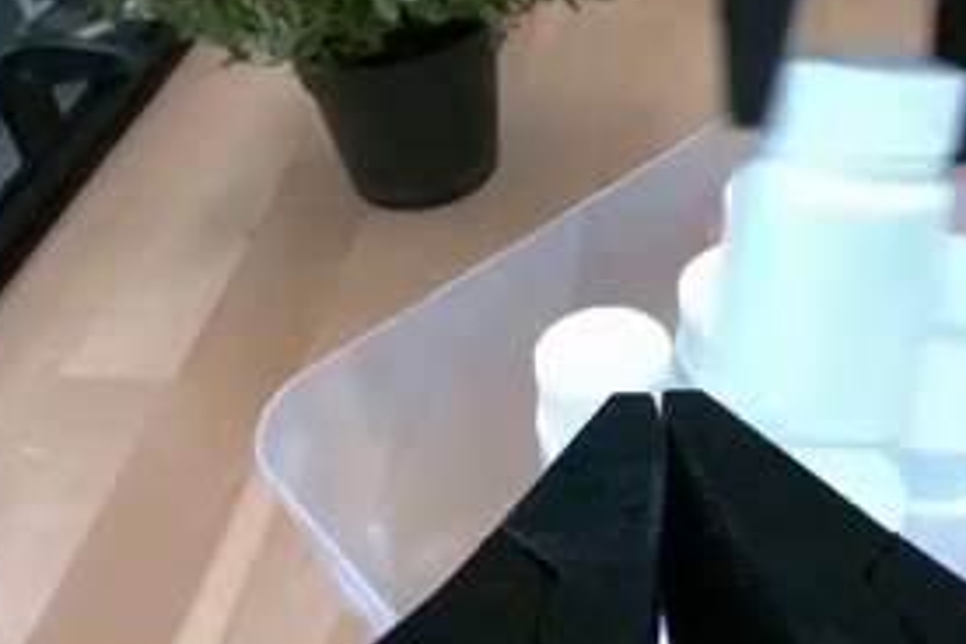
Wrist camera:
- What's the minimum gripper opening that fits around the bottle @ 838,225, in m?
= 0.039
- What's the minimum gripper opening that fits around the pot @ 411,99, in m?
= 0.067
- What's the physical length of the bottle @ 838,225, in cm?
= 7.2
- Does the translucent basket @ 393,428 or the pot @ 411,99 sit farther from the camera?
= pot
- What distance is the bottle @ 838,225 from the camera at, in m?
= 0.202
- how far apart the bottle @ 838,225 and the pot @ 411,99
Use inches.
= 9.9
